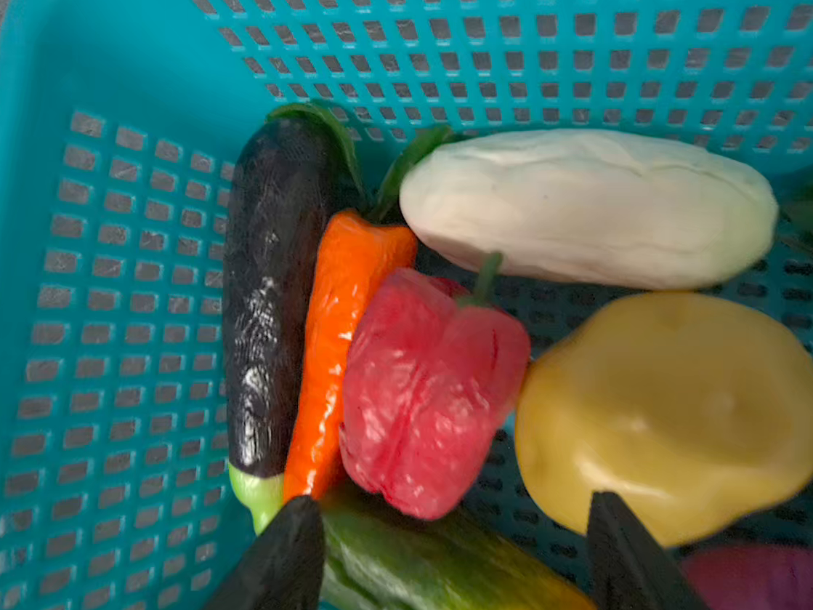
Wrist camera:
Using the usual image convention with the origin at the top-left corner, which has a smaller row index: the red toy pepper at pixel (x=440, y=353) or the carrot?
The carrot.
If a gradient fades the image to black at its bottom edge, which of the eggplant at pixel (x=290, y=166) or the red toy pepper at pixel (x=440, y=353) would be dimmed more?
The red toy pepper.
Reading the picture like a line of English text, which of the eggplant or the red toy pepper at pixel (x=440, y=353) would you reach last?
The red toy pepper.
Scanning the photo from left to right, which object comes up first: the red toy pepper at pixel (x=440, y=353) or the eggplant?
The eggplant.
